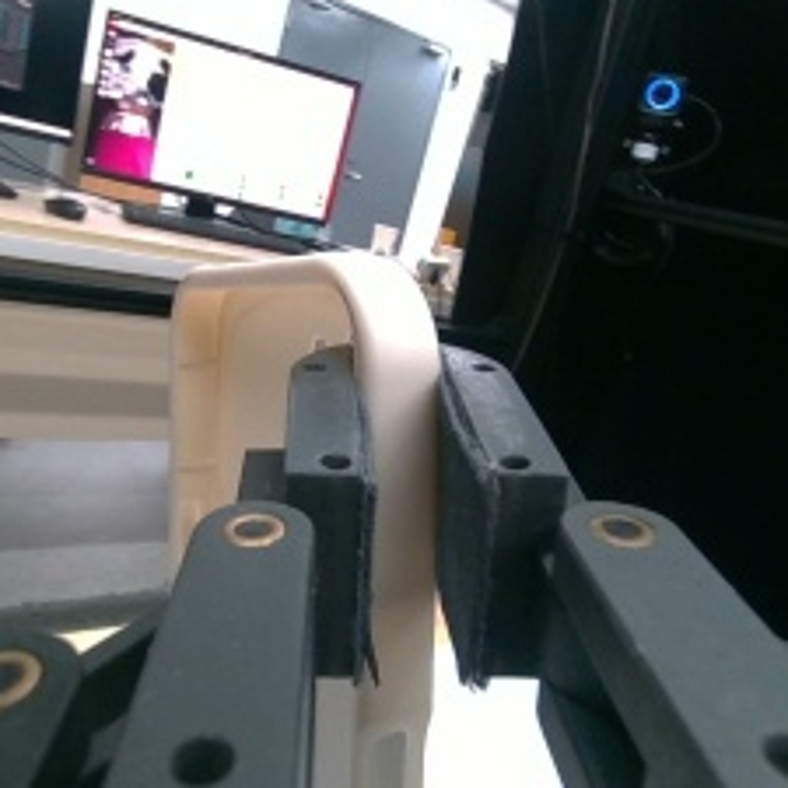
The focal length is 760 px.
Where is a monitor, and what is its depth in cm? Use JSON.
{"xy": [218, 124], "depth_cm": 177.5}
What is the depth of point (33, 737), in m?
0.051
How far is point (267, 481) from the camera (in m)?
0.087
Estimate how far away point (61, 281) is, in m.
1.059
